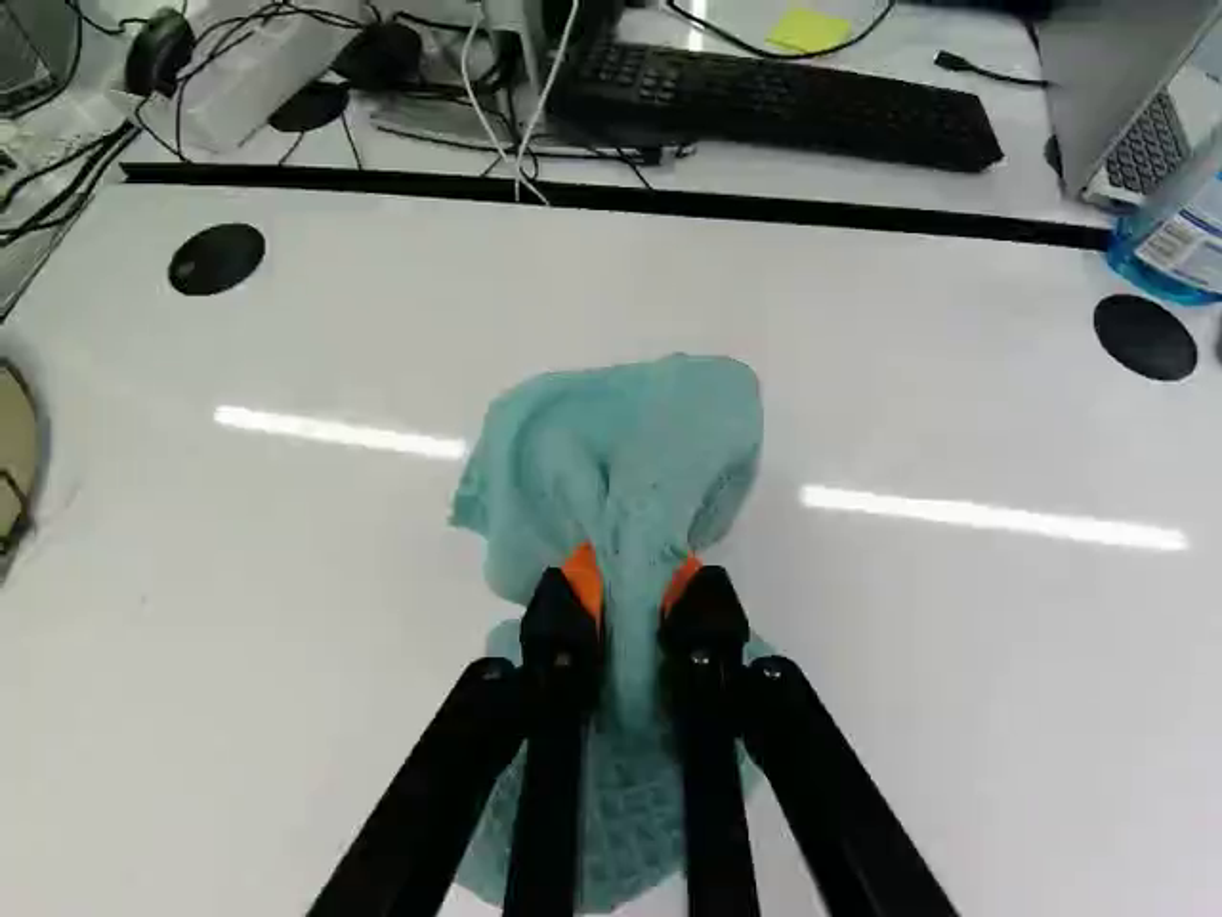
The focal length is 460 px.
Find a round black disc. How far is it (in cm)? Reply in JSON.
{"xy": [222, 256], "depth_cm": 41.4}
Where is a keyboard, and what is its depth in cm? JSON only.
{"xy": [684, 94], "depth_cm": 44.4}
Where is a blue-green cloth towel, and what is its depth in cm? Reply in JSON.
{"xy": [631, 459], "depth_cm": 14.1}
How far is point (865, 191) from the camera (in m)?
0.44
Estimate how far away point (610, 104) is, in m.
0.44
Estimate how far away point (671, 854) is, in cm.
11.3
